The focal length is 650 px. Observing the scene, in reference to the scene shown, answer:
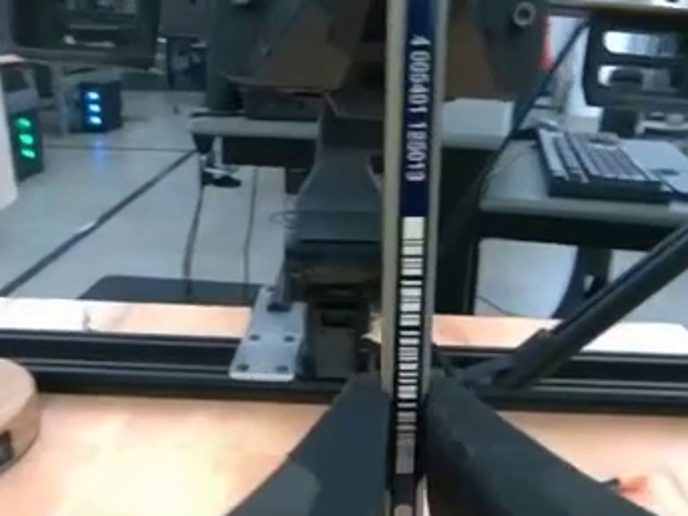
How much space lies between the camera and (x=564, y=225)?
873 mm

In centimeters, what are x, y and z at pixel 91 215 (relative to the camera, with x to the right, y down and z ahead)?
(-150.8, -24.9, 389.3)

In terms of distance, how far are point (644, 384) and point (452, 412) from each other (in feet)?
1.644

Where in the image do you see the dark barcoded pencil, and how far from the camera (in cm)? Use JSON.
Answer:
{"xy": [404, 229], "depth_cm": 9.2}

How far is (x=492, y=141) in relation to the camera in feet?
2.858

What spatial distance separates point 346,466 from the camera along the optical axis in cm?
7.2

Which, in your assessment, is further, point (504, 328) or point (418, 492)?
point (504, 328)

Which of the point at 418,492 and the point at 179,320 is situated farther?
the point at 179,320

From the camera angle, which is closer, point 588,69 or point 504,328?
point 588,69

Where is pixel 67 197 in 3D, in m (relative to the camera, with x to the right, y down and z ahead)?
(-1.789, -0.386, 4.220)

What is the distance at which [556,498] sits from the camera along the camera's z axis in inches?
2.51

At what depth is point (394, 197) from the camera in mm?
92

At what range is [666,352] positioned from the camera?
1.982 ft

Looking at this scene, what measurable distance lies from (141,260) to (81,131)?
259.3 centimetres

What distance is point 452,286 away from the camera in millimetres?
938

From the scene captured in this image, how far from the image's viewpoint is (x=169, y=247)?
10.951 feet

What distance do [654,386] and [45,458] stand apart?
18.40 inches

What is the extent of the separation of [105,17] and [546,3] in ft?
0.356
